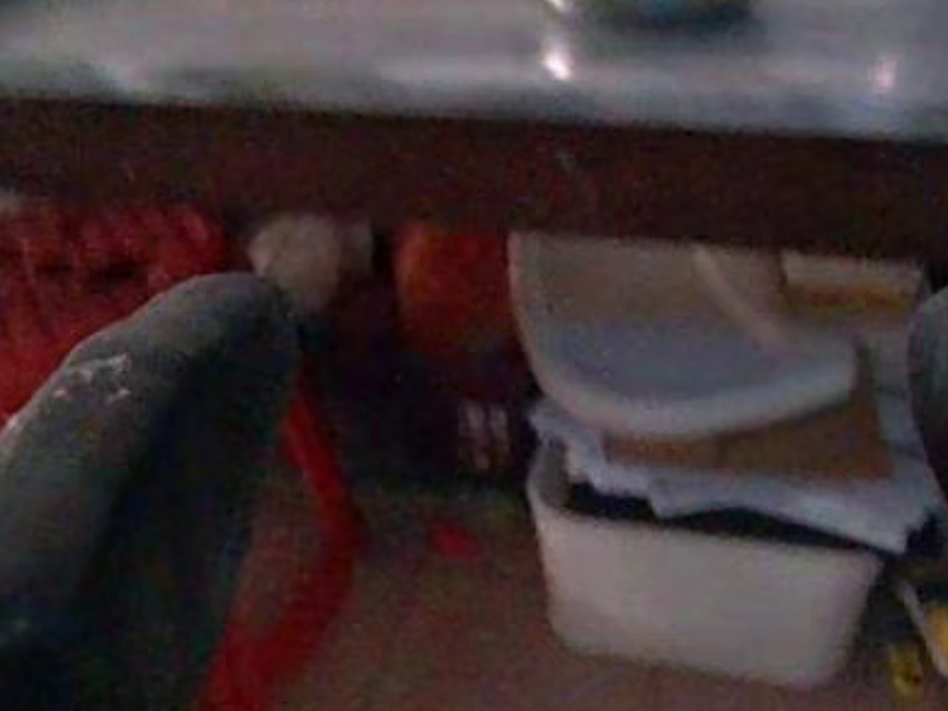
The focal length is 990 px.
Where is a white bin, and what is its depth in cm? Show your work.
Position in the image: (641, 590)
Edges: (538, 541), (852, 642)
Apparent size = √((852 - 538)² + (642 - 541)²) = 330 px
True size ≈ 30.2 cm
Distance = focal length · true size / apparent size = 990 · 30.2 / 330 = 90.6 cm
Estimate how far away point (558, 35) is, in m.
0.459
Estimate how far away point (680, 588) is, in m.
0.886
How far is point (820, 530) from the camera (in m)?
0.834
